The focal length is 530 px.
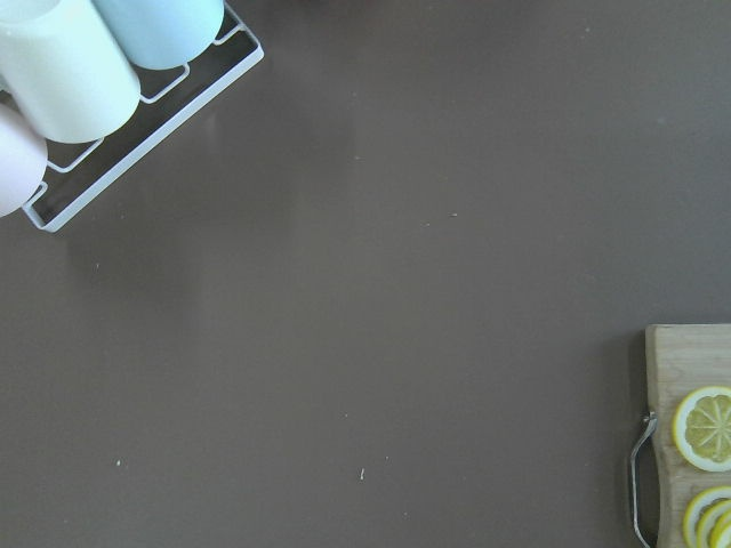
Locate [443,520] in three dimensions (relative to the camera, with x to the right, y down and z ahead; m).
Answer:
(0.058, 0.180, 0.391)

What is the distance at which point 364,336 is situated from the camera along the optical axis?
1.344 feet

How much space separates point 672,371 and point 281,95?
0.36 meters

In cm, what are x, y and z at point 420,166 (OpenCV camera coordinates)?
(4.4, -8.8, 42.3)

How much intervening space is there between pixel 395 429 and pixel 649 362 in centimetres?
19.3

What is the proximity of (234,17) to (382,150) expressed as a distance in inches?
6.40

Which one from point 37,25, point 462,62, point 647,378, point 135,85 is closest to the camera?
point 37,25

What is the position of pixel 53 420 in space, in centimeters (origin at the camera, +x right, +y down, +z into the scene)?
(-24.5, 11.3, 41.4)

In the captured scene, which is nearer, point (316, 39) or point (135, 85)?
point (135, 85)

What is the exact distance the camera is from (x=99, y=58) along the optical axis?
1.038 feet

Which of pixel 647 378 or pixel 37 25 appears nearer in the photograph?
pixel 37 25

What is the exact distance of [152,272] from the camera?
42.4 centimetres

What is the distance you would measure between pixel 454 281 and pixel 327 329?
0.10 m

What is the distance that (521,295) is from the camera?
40.8 cm

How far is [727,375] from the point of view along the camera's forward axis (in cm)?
37.9

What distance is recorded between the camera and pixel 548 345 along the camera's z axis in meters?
0.40

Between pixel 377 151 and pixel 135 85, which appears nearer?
pixel 135 85

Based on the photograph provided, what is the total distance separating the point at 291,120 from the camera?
17.00 inches

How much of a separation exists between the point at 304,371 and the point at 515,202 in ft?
0.69

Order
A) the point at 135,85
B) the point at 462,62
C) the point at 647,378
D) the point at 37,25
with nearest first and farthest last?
the point at 37,25, the point at 135,85, the point at 647,378, the point at 462,62

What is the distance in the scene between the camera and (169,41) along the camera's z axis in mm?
334

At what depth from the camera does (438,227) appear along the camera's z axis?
417 mm

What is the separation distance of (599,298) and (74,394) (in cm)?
41.4
